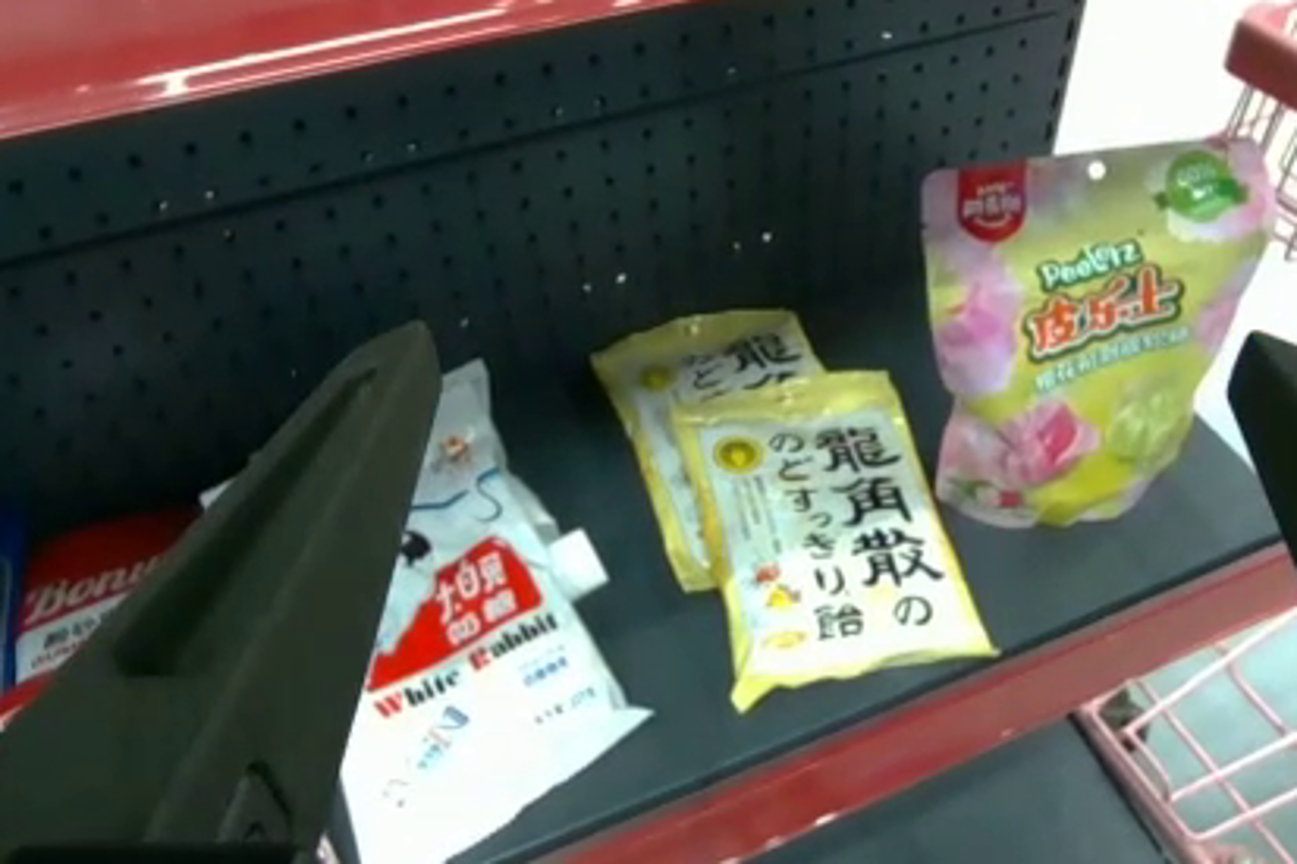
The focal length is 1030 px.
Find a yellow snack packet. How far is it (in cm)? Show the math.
Pixel: (846, 592)
Endpoints: (714, 556), (935, 508)
Size in the image = √((935 − 714)² + (556 − 508)²) = 226 px
Actual size ≈ 12.0 cm
Distance = focal length × actual size ÷ size in the image = 1030 × 12.0 ÷ 226 = 54.7 cm
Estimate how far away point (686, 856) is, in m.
0.475
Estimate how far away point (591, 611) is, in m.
0.524
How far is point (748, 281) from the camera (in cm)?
65.6
